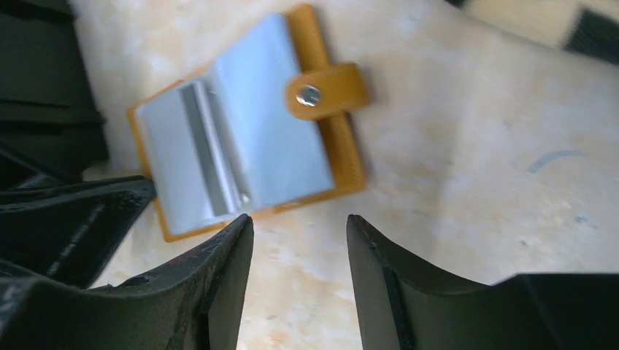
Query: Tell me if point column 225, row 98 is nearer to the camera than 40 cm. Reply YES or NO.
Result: YES
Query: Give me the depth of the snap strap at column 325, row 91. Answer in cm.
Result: 14.9 cm
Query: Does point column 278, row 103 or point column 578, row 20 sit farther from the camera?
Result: point column 278, row 103
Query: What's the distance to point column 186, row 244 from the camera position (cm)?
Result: 23.1 cm
